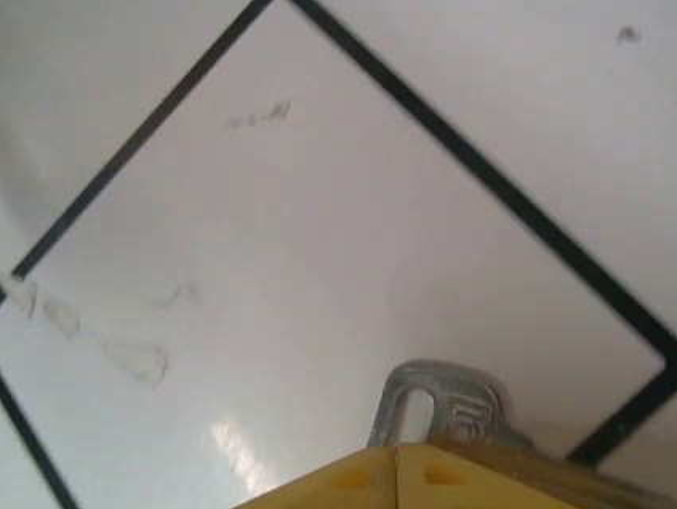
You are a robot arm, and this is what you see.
Compute the depth of pixel (x=31, y=413) in camera coordinates.
A) 26.9 centimeters
B) 9.3 centimeters
C) 13.2 centimeters
D) 18.9 centimeters
C
I'm wondering how far pixel (x=509, y=432) is from pixel (x=533, y=500).
A) 1.1 centimeters
B) 2.5 centimeters
B
Measure the straight-line distance from pixel (x=36, y=245) to pixel (x=637, y=368).
A) 6.8 centimeters
B) 21.1 centimeters
C) 12.0 centimeters
D) 37.1 centimeters
C
For the log: distance between pixel (x=31, y=413) and pixel (x=223, y=394)?
A) 4.5 centimeters
B) 8.8 centimeters
A
For this photo, is pixel (x=223, y=394) or pixel (x=533, y=500) closer to the camera?
A) pixel (x=533, y=500)
B) pixel (x=223, y=394)
A
Can you tell if pixel (x=637, y=368) is more than 20 centimeters away from the camera?
A) No
B) Yes
A
